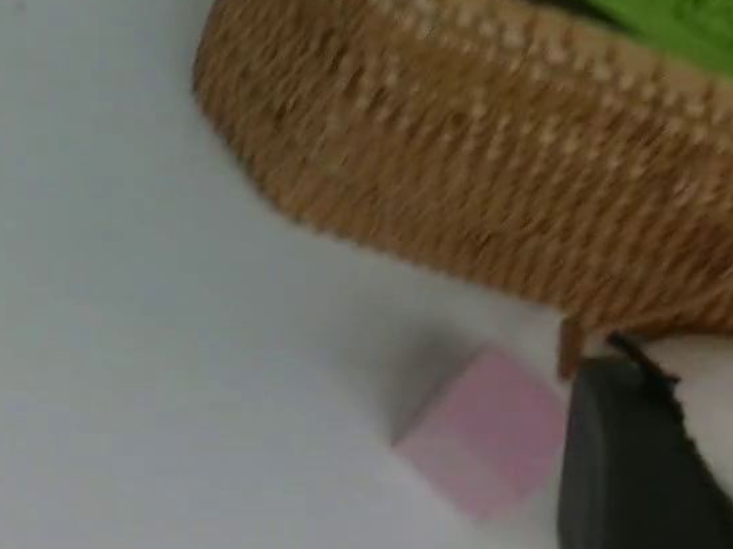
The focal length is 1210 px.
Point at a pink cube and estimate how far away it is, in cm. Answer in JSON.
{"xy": [483, 442], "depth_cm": 35.0}
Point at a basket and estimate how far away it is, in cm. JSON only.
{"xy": [460, 127], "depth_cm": 34.3}
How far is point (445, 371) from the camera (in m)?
0.394
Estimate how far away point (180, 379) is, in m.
0.364
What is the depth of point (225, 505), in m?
0.347
